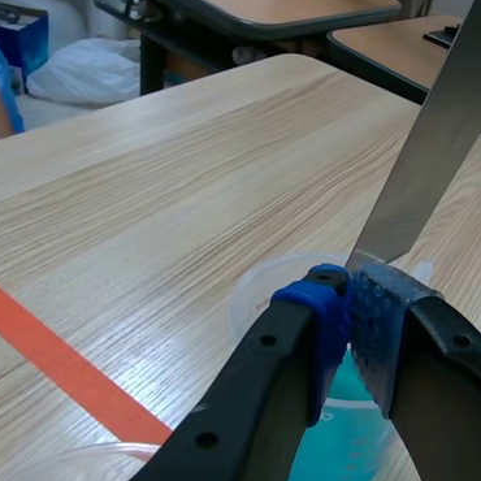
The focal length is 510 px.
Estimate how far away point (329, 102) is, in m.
0.61
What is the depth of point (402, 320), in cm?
9.9
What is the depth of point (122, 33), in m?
2.10
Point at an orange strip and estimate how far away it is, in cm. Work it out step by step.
Position in the image: (87, 385)
Endpoints: (17, 349), (40, 321)
Size in the image = √((40 − 17)² + (349 − 321)²) = 36 px
Physical size ≈ 1.9 cm
Depth = focal length × physical size ÷ size in the image = 510 × 1.9 ÷ 36 = 26.9 cm
